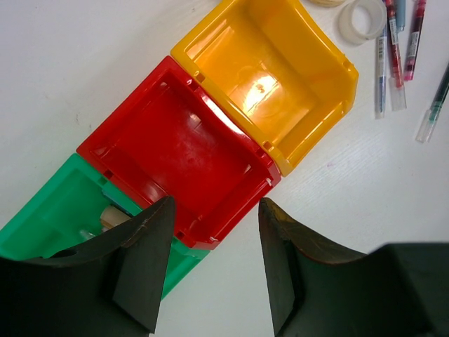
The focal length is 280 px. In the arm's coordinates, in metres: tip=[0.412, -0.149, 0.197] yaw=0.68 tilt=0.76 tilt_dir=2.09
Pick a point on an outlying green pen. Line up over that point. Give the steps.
Outlying green pen: at (432, 114)
Where the gripper would land: (199, 164)
Gap right in the picture ≈ 0.317 m
Gap up in the picture ≈ 0.063 m
Picture right, in the arm's axes = (cos(yaw), sin(yaw)) = (cos(0.68), sin(0.68)) = (0.778, 0.629)
Picture up, in the arm's axes = (-sin(yaw), cos(yaw)) = (-0.629, 0.778)
Move = gap right · picture right + gap up · picture up = 0.317 · (0.778, 0.629) + 0.063 · (-0.629, 0.778) = (0.207, 0.248) m
New position = tip + move = (0.412, -0.149) + (0.207, 0.248) = (0.619, 0.099) m
Length of the move = √(0.207² + 0.248²) = 0.323 m
Lined up to begin with (within 0.02 m)? 0.323 ≥ 0.02, so no
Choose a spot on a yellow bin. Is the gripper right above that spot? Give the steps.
Yellow bin: at (257, 54)
Where the gripper would land: (199, 164)
Gap right in the picture ≈ 0.070 m
Gap up in the picture ≈ 0.128 m
Picture right, in the arm's axes = (cos(yaw), sin(yaw)) = (cos(0.68), sin(0.68)) = (0.778, 0.629)
Picture up, in the arm's axes = (-sin(yaw), cos(yaw)) = (-0.629, 0.778)
Move = gap right · picture right + gap up · picture up = 0.070 · (0.778, 0.629) + 0.128 · (-0.629, 0.778) = (-0.026, 0.144) m
New position = tip + move = (0.412, -0.149) + (-0.026, 0.144) = (0.386, -0.005) m
Length of the move = √((-0.026)² + 0.144²) = 0.146 m
Lined up (within 0.02 m)? 0.146 ≥ 0.02, so no
